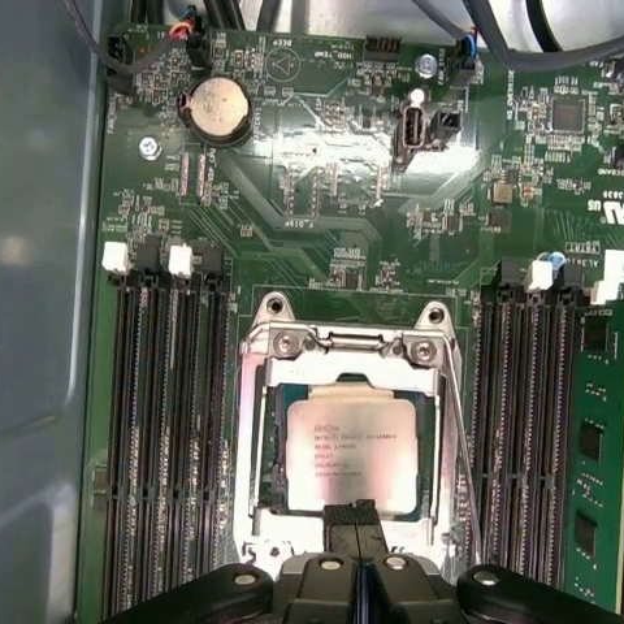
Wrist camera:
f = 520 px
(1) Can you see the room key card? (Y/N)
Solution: N
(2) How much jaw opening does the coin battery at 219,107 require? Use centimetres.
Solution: 2.2
